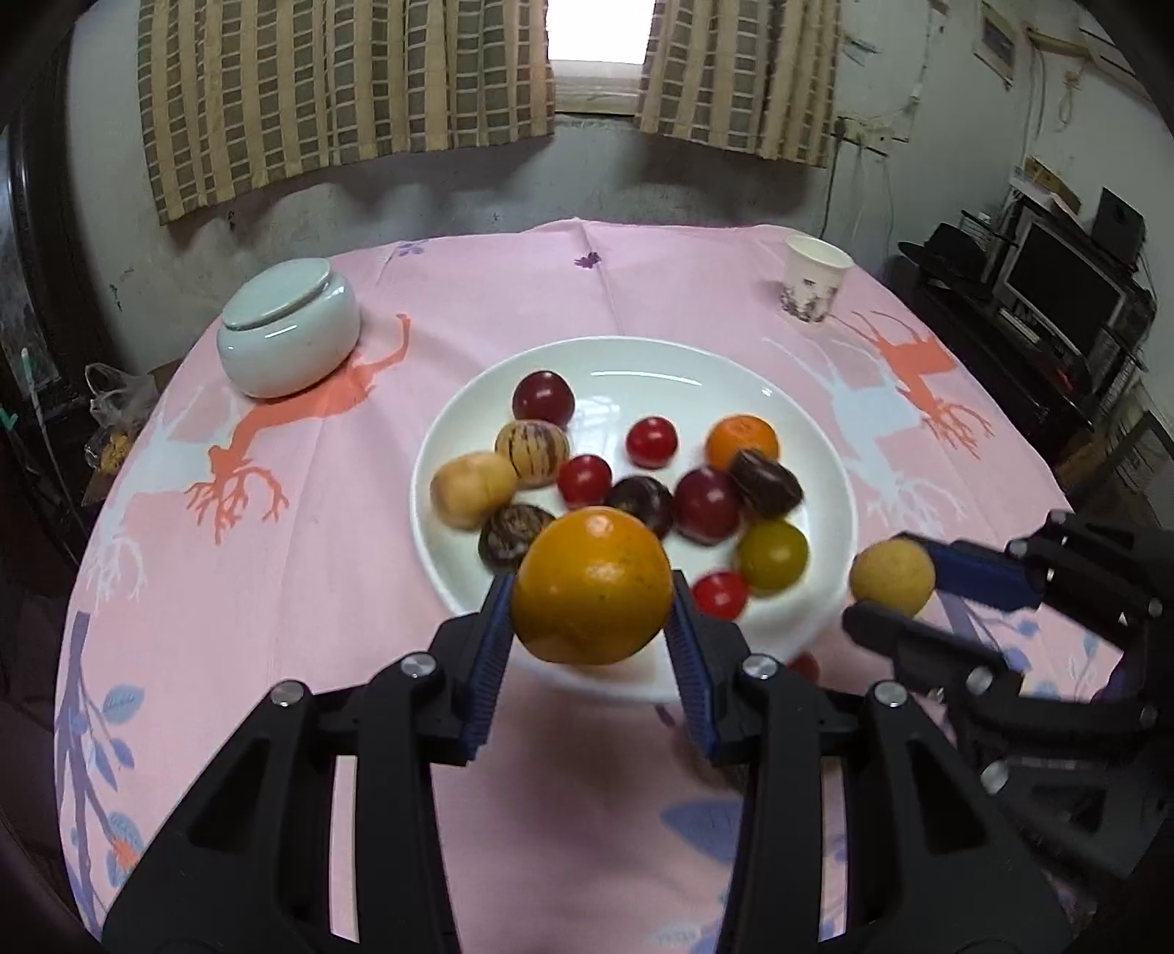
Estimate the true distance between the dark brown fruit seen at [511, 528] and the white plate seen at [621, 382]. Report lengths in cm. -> 15.1 centimeters
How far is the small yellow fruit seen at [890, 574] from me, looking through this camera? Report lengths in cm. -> 10.4 centimeters
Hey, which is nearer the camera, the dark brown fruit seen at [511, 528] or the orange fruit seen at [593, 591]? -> The orange fruit
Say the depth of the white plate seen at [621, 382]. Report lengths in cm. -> 32.2 centimeters
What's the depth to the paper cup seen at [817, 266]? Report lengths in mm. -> 360 millimeters
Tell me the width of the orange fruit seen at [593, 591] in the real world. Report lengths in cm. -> 3.6 centimeters
